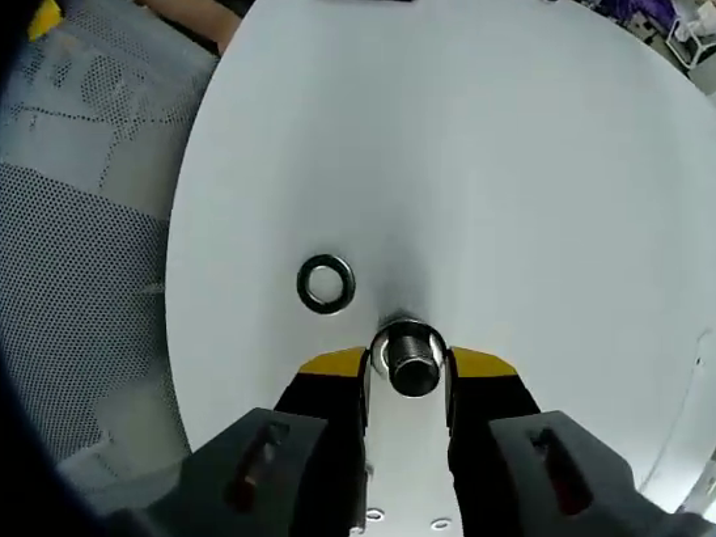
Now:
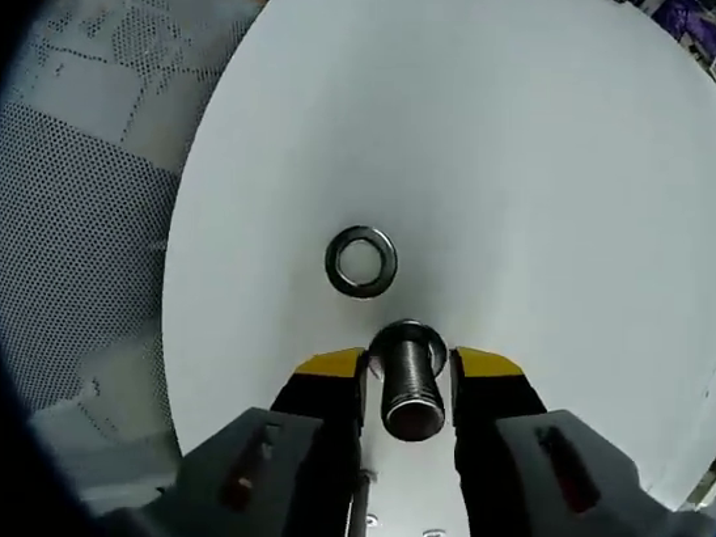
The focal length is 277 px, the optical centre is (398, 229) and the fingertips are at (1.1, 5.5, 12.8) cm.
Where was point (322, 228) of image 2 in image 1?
[293, 255]
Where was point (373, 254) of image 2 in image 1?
[335, 276]
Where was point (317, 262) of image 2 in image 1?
[291, 285]
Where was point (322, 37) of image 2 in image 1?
[274, 82]
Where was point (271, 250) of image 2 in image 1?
[253, 280]
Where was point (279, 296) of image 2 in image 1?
[265, 318]
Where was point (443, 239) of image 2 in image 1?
[407, 250]
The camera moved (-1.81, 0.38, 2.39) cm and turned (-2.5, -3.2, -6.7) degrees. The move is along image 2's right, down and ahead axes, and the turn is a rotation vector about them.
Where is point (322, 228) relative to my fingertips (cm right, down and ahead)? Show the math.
Match in image 1: (293, 255)
Lens distortion: too large to triangulate
Depth by eye: about 14.0 cm
Right of the camera = (x - centre x) * depth / focal length = (322 - 398) * 14.0 / 277 = -3.8 cm
Down from the camera = (y - centre y) * depth / focal length = (228 - 229) * 14.0 / 277 = -0.1 cm
Offset = (right, down, depth) - fingertips = (-3.8, -0.1, 14.0) - (1.1, 5.5, 12.8) = (-4.9, -5.6, 1.2) cm
If I closed now, would that point be between the fingertips? no
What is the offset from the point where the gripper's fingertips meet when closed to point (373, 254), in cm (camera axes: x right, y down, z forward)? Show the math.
Match in image 1: (335, 276)
Lens distortion: too large to triangulate
Depth by eye: about 14.0 cm
Right of the camera = (x - centre x) * depth / focal length = (373 - 398) * 14.0 / 277 = -1.3 cm
Down from the camera = (y - centre y) * depth / focal length = (254 - 229) * 14.0 / 277 = 1.3 cm
Offset = (right, down, depth) - fingertips = (-1.3, 1.3, 14.0) - (1.1, 5.5, 12.8) = (-2.4, -4.2, 1.2) cm
If I closed now, would that point be between the fingertips? no
